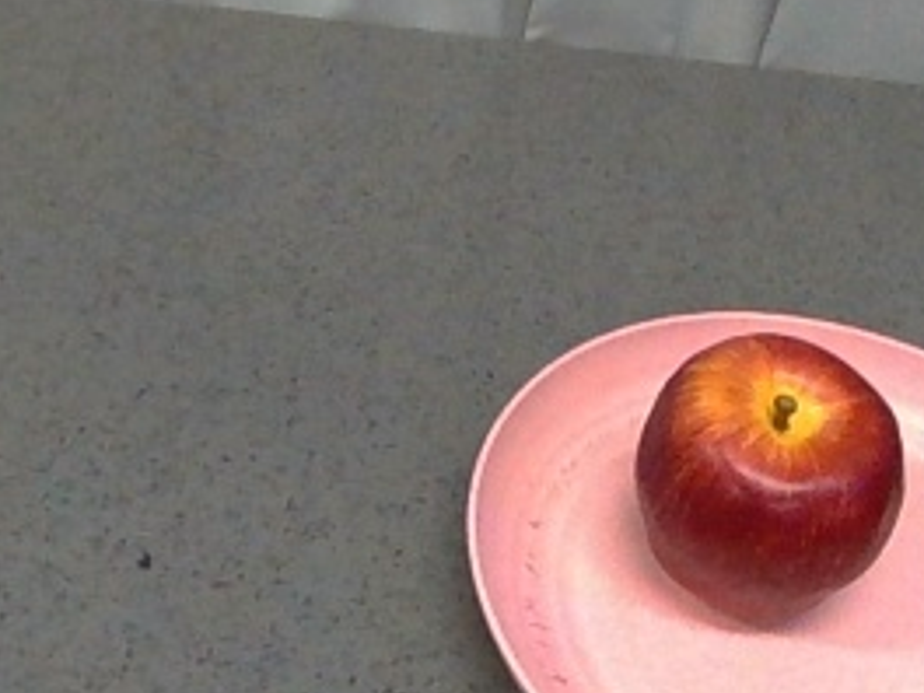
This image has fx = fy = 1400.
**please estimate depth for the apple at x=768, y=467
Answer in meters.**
0.402 meters

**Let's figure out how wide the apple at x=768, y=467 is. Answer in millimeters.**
77 millimeters

